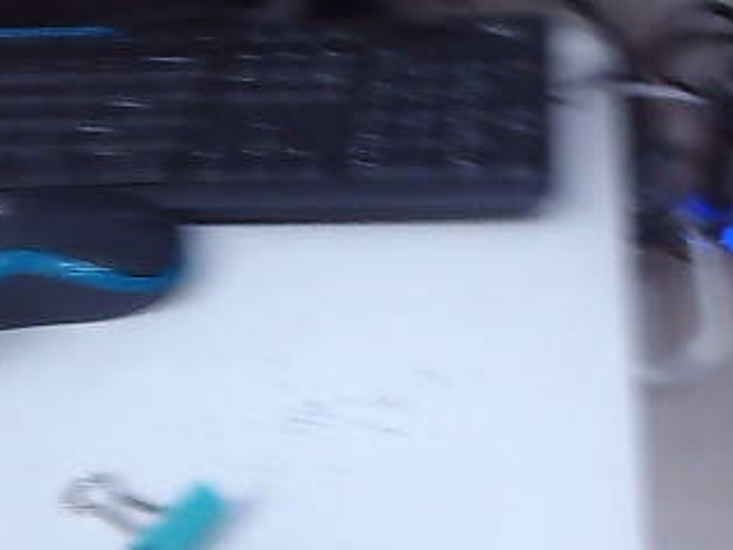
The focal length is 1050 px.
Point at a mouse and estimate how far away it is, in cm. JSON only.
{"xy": [40, 257], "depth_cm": 36.0}
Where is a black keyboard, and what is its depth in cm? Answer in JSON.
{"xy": [255, 119], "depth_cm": 44.5}
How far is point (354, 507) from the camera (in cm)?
29.5
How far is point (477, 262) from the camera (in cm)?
38.9
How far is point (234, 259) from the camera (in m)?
0.403
